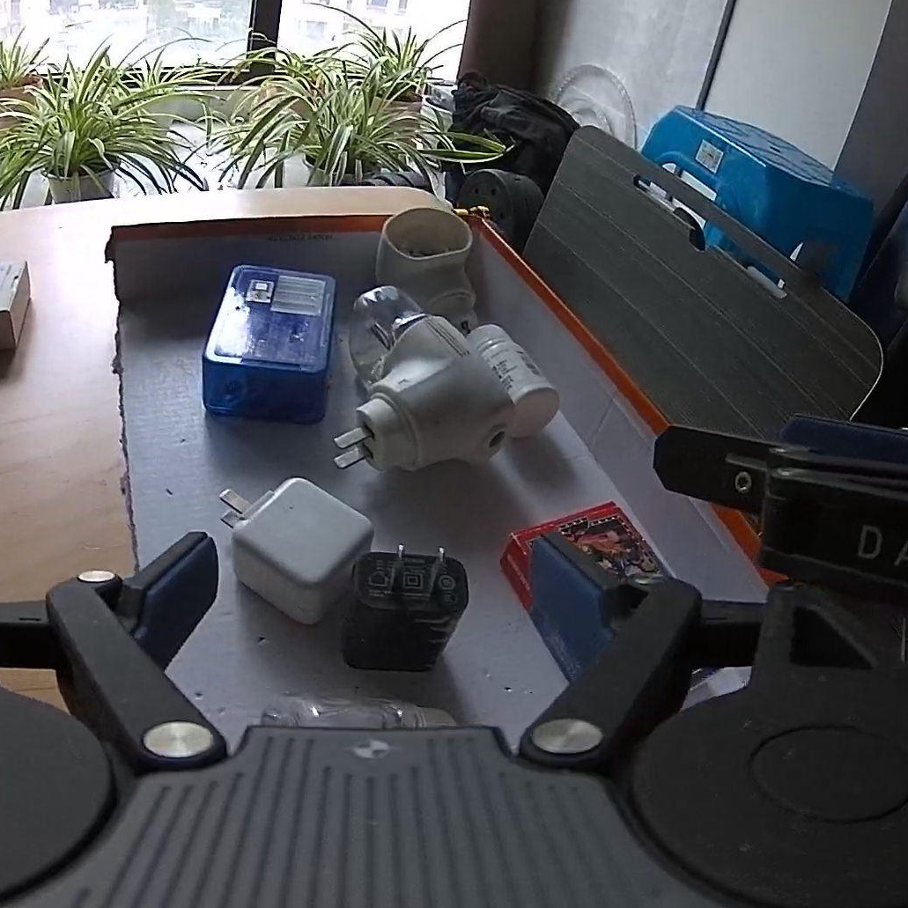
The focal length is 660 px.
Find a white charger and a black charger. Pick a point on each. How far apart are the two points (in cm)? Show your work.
White charger: pixel (299, 550), depth ≈ 21.7 cm
Black charger: pixel (405, 612), depth ≈ 18.9 cm
Offset in the image plane ≈ 3.7 cm
Depth offset = 21.7 - 18.9 = 2.8 cm
Total distance = √(offset in the image plane² + depth offset²) = √(3.7² + 2.8²) = 4.6 cm
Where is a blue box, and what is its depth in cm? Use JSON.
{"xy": [269, 343], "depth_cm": 29.3}
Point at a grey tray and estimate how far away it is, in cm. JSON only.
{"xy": [167, 427], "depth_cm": 28.9}
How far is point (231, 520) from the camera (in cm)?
25.5
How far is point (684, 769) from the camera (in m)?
0.052
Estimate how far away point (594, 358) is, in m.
0.314
